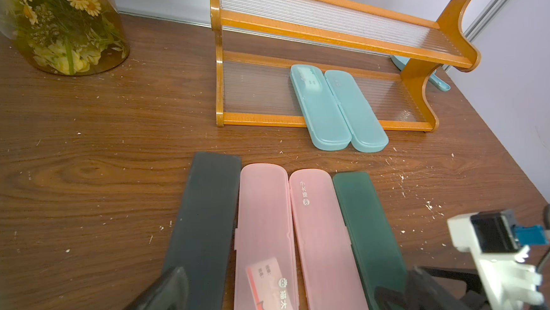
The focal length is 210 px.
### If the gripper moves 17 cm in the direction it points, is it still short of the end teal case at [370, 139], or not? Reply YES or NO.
YES

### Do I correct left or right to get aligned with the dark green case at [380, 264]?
right

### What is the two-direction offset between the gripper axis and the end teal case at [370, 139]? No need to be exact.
right: 13 cm / down: 7 cm

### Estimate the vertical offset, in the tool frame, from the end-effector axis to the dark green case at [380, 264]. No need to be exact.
down: 17 cm

